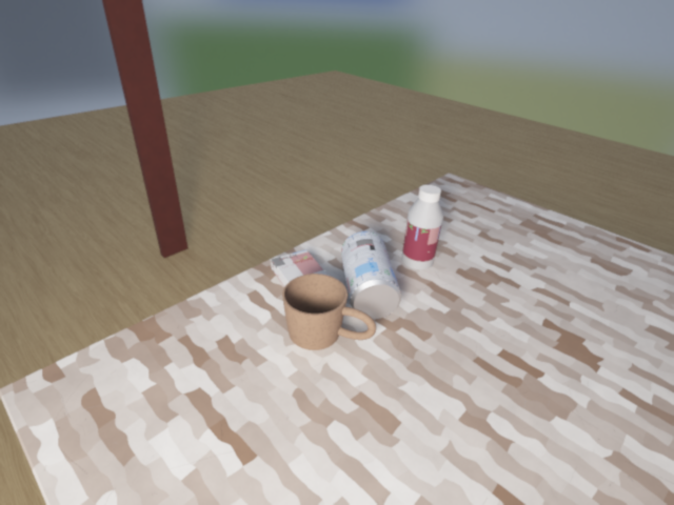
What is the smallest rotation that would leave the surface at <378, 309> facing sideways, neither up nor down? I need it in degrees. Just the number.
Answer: 0
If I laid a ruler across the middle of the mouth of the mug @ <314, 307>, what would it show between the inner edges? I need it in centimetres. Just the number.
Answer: 7
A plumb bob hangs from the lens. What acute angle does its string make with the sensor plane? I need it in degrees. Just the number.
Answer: 34
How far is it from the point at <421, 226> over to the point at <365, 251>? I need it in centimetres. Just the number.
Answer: 10
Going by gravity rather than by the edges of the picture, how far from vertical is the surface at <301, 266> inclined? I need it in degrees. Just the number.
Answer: 90
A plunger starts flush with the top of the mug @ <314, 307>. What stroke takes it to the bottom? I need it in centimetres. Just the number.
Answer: 6
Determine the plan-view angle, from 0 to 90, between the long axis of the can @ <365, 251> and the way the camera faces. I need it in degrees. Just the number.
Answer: 7
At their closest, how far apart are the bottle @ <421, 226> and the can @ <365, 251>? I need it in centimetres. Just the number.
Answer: 4
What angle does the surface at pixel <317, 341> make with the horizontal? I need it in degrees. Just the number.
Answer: 83
